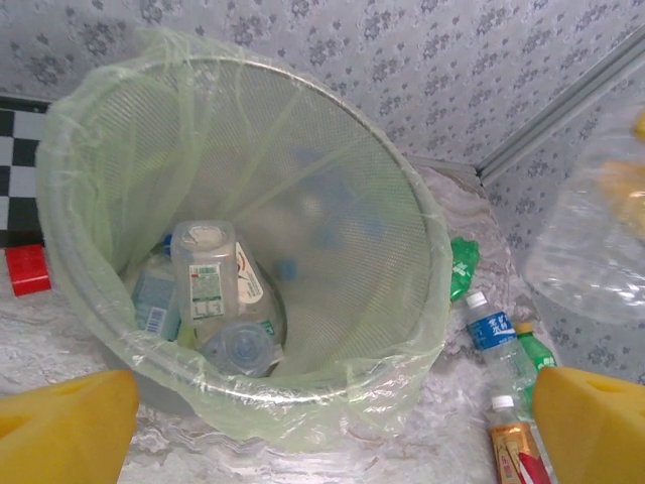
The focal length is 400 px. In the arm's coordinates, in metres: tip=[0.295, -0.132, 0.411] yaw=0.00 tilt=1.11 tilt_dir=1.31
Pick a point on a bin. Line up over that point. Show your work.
Bin: at (428, 243)
Spot straight below the gripper: (151, 479)
Gap right in the picture ~ 0.139 m
Gap up in the picture ~ 0.150 m
Picture right, in the arm's axes = (cos(yaw), sin(yaw)) = (cos(0.00), sin(0.00)) = (1.000, 0.000)
Picture up, in the arm's axes = (-sin(yaw), cos(yaw)) = (0.000, 1.000)
Move = gap right * picture right + gap up * picture up = 0.139 * (1.000, 0.000) + 0.150 * (0.000, 1.000) = (0.139, 0.150) m
Target = tip + move = (0.295, -0.132) + (0.139, 0.150) = (0.434, 0.018) m
Distance to move = sqrt(0.139**2 + 0.150**2) = 0.205 m
Lined up already (within 0.02 m)? 0.205 >= 0.02, so no
